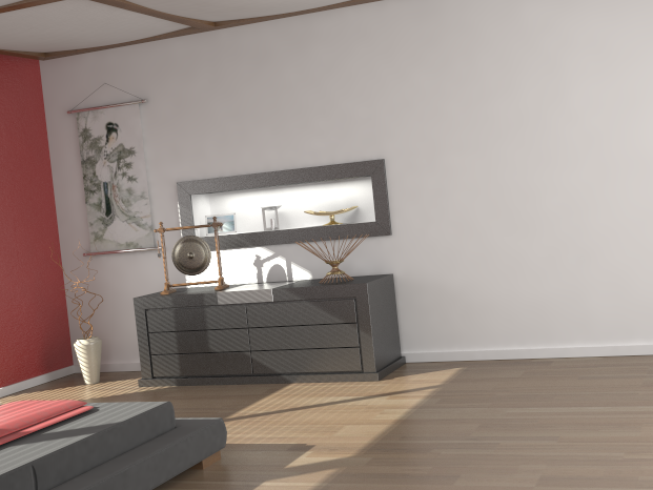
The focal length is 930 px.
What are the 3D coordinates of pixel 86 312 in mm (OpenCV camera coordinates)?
(-1830, 518, 7231)

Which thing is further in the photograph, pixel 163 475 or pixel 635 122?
pixel 635 122

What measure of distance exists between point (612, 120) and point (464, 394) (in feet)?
6.33

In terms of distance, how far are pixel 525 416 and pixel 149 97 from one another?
3.79m

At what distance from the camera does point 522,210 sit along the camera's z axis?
5.86m

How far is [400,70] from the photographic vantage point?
6098mm

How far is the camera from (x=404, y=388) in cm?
542

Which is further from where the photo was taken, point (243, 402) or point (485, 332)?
point (485, 332)

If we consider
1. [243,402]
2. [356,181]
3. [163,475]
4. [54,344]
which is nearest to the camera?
[163,475]

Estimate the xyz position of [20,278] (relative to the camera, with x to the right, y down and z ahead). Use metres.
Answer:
(-2.21, 0.24, 6.86)

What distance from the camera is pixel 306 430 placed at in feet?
15.3

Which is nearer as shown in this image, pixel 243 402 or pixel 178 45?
pixel 243 402

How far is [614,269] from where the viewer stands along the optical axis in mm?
5665

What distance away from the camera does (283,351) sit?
19.6 feet

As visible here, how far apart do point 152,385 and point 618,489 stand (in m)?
3.77

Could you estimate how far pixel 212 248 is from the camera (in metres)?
6.73

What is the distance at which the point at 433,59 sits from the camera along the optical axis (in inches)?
236

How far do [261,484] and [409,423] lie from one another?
39.6 inches

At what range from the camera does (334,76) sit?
20.6 feet

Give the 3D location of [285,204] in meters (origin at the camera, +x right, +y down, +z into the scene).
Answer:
(-0.30, -0.29, 6.78)

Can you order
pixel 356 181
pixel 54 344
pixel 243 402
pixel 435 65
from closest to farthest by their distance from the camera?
1. pixel 243 402
2. pixel 435 65
3. pixel 356 181
4. pixel 54 344

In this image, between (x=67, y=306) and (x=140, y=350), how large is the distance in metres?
1.18

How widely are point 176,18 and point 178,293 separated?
1.81m
